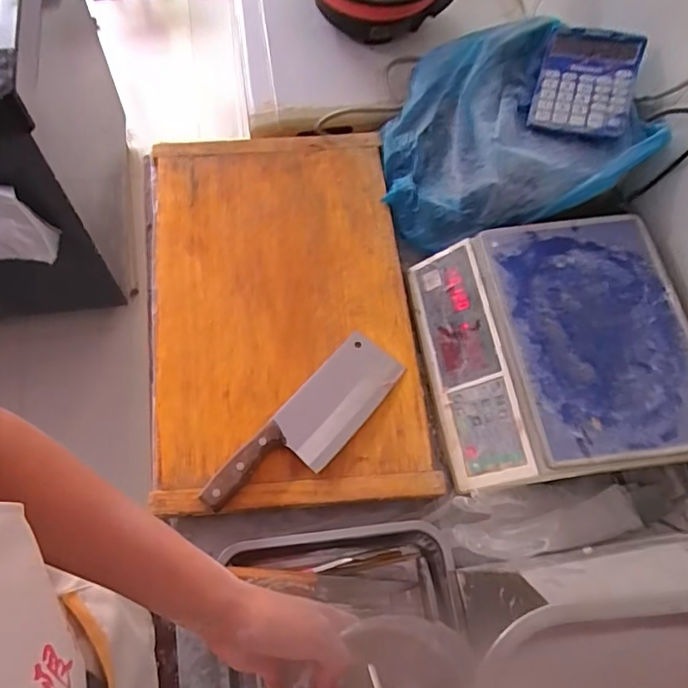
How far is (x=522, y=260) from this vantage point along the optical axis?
71.8cm

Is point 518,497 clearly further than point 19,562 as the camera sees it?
Yes

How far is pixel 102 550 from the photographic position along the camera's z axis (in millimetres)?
363

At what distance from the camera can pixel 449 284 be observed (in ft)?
2.436

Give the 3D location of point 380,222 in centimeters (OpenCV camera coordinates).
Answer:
(5.0, -18.3, 80.9)

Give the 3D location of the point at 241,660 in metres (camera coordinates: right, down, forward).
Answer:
(-0.085, 0.260, 0.386)

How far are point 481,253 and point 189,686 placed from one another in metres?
0.650

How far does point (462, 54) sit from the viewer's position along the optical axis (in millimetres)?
789

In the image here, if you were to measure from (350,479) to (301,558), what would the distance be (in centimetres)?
11.5

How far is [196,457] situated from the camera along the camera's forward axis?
604mm

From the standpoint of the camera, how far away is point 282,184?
2.692ft

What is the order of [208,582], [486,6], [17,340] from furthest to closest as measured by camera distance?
1. [17,340]
2. [486,6]
3. [208,582]

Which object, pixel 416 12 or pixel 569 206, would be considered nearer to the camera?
pixel 569 206

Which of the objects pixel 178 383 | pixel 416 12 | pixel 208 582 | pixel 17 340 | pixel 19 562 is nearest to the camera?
pixel 19 562

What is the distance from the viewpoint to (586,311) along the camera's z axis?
68.1cm

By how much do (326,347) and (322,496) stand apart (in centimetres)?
20.1

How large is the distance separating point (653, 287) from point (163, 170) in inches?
28.08

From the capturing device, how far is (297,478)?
0.614m

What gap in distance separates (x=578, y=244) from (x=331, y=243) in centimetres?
33.6

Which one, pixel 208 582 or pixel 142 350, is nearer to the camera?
pixel 208 582

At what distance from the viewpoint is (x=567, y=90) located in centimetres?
74.7

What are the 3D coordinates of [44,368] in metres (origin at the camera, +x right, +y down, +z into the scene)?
(-0.991, 0.082, 1.559)

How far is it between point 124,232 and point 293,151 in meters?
0.956
